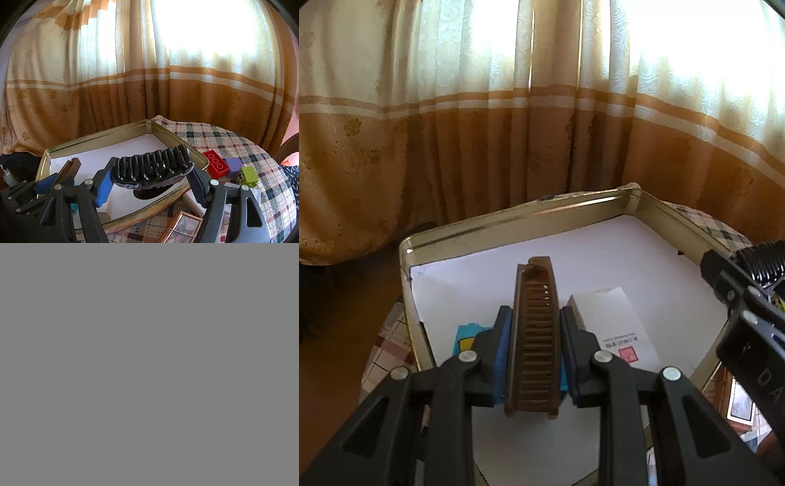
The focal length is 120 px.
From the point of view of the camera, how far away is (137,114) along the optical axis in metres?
0.694

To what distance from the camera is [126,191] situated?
16.3 cm

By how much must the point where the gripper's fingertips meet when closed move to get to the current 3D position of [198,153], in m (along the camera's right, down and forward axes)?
(0.078, 0.004, 0.049)

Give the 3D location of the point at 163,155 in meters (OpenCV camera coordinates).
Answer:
(0.010, 0.022, 0.095)

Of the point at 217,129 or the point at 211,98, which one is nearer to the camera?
the point at 217,129

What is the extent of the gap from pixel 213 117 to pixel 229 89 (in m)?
0.158

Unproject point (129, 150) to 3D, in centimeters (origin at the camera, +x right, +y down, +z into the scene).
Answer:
(-4.9, 4.9, 25.8)

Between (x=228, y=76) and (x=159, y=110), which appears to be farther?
(x=159, y=110)

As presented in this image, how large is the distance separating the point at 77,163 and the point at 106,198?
5.09 inches

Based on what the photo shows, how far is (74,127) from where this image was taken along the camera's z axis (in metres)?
0.990

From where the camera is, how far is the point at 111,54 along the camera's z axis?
0.635 m

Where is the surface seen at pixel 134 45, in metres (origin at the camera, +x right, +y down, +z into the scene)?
(-0.085, -0.443, 0.493)

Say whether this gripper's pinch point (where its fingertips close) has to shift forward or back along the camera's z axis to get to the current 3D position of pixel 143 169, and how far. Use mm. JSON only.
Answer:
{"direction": "back", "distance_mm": 41}

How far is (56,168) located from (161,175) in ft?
0.811

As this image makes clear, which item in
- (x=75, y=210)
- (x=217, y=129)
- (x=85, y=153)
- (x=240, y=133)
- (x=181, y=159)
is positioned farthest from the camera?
(x=240, y=133)

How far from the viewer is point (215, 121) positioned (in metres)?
0.488

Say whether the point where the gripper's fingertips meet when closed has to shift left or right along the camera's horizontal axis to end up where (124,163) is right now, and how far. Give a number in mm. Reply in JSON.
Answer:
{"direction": "left", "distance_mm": 24}

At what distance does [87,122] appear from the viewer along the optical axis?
1.130 meters

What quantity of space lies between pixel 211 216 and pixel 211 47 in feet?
1.782

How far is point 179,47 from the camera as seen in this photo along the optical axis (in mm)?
418

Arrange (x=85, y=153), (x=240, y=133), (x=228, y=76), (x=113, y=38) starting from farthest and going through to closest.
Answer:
(x=113, y=38), (x=240, y=133), (x=228, y=76), (x=85, y=153)

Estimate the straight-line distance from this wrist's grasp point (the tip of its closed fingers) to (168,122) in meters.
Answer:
0.249

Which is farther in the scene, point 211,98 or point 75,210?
point 211,98

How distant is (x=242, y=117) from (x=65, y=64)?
1.422 meters

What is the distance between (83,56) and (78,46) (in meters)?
0.185

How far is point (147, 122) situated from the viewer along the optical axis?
29.5 cm

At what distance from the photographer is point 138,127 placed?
0.957 feet
